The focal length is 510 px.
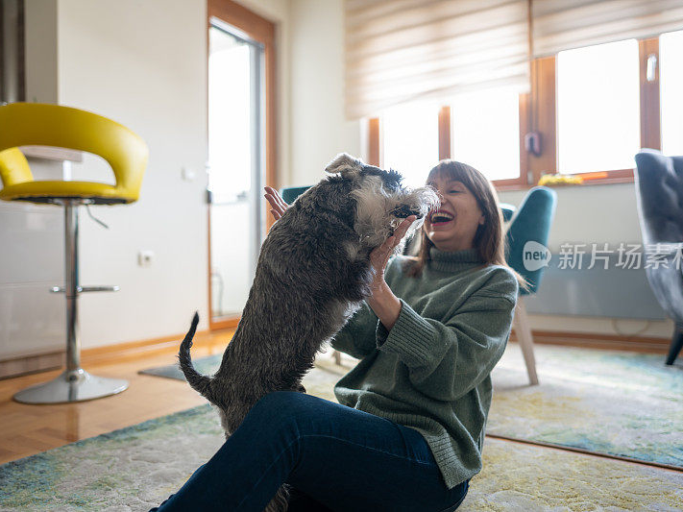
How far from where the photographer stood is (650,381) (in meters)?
2.67

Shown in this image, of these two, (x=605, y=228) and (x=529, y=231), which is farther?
(x=605, y=228)

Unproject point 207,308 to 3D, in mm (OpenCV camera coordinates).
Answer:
(-1107, 439, 4296)

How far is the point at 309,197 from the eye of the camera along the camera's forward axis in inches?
39.9

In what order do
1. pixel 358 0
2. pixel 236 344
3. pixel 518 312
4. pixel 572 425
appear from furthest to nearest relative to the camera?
pixel 358 0 → pixel 518 312 → pixel 572 425 → pixel 236 344

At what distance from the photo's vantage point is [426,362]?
1022 mm

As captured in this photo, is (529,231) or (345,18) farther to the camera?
(345,18)

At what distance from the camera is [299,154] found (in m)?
5.13

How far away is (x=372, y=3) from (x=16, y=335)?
12.7 feet

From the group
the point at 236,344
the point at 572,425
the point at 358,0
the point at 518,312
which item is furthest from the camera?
the point at 358,0

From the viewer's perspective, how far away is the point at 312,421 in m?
0.93

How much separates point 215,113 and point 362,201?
3961 mm

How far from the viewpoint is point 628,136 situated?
377cm

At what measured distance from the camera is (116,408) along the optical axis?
89.9 inches

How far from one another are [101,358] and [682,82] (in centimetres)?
440

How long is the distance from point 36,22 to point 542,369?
3.83 m

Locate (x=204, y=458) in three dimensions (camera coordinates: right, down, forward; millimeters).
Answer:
(-447, 660, 1685)

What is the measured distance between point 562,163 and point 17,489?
395 centimetres

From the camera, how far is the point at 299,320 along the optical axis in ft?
3.09

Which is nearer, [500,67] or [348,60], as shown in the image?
[500,67]

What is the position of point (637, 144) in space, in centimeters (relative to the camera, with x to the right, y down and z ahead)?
(217, -82, 373)

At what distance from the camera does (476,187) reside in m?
1.37

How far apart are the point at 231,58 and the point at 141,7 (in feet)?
3.99
